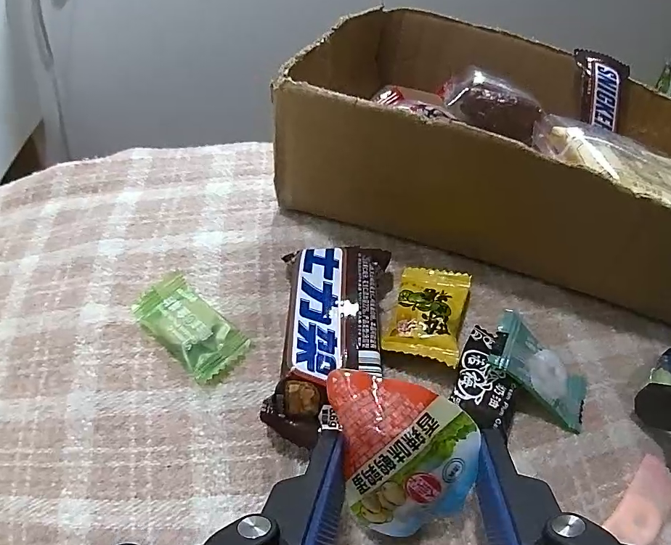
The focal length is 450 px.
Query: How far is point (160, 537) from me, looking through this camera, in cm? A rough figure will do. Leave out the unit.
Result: 11
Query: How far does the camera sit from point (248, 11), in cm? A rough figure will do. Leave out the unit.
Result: 54
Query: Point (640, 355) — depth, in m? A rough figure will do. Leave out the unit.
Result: 0.16
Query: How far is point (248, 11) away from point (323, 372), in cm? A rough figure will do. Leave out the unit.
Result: 58
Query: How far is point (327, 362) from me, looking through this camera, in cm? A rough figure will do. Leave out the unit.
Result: 13
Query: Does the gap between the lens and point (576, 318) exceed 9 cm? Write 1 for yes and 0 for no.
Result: 1
